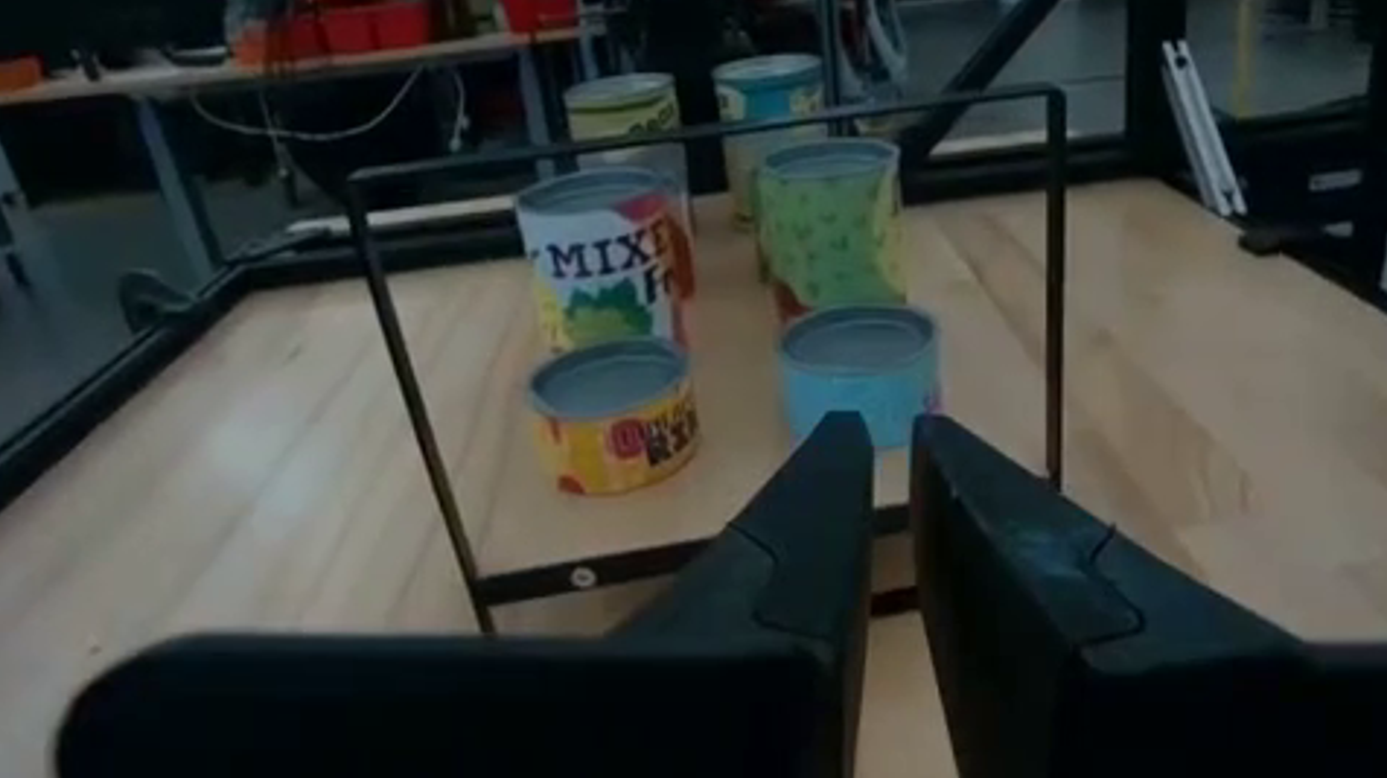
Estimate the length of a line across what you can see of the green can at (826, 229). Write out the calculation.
Actual span ≈ 6.3 cm
Endpoints: (760, 233), (900, 226)
Apparent span = √((900 − 760)² + (233 − 226)²) = 140 px
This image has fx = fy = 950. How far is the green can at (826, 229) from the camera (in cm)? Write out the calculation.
Depth = focal length × actual span ÷ apparent span = 950 × 6.3 ÷ 140 = 42.8 cm
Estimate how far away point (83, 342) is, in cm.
302.6
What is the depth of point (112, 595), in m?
0.382
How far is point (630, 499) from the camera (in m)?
0.340
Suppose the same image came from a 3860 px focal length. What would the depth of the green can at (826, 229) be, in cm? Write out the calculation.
Depth = focal length × actual span ÷ apparent span = 3860 × 6.3 ÷ 140 = 173.7 cm
